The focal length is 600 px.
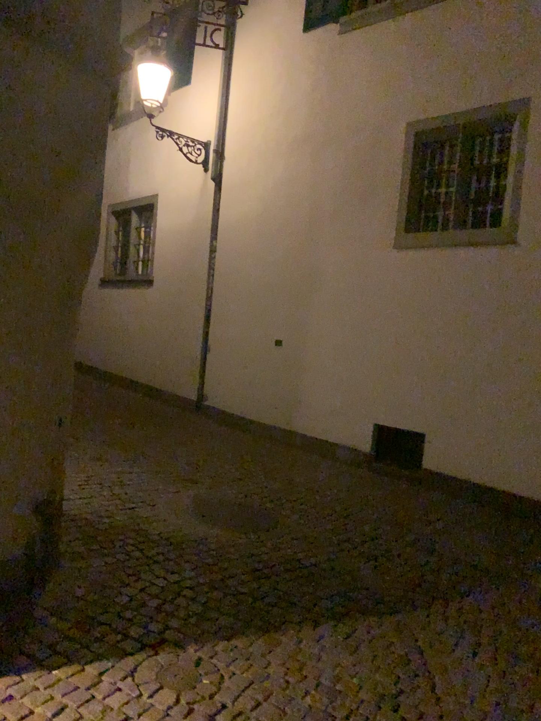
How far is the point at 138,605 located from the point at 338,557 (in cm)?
152

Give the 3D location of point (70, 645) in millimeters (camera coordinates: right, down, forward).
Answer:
(-900, 1323, 2709)

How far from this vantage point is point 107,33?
10.9 feet

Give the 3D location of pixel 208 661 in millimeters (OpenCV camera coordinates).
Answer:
(-275, 1399, 2709)

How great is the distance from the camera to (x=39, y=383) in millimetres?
3152

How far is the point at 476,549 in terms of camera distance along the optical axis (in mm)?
4438

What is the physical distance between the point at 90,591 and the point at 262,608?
928 millimetres

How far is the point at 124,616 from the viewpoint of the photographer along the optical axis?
3.00 m

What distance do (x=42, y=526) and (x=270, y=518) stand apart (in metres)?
2.01

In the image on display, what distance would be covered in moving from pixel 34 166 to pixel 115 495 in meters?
2.65

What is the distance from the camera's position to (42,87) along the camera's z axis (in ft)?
9.71

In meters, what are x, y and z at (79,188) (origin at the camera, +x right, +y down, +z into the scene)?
(-1.03, -0.88, 3.23)

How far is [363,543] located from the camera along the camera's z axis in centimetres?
442

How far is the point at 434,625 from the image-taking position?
332 cm

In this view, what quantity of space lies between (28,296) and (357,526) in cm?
308

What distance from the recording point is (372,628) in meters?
3.20

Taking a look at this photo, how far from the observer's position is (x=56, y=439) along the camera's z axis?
3.25 metres
